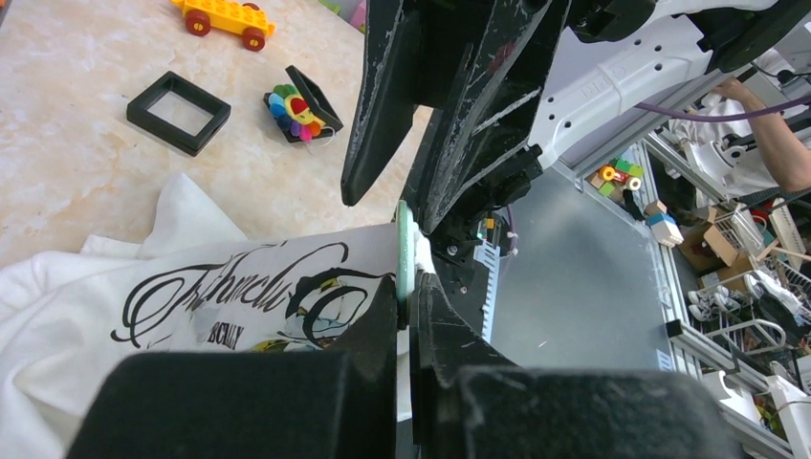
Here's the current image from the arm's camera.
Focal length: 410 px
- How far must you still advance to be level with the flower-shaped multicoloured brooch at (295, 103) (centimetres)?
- I'd say 34.1 centimetres.
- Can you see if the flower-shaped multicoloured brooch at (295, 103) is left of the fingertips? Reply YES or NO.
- YES.
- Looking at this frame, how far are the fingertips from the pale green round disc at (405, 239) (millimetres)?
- 30 millimetres from the fingertips.
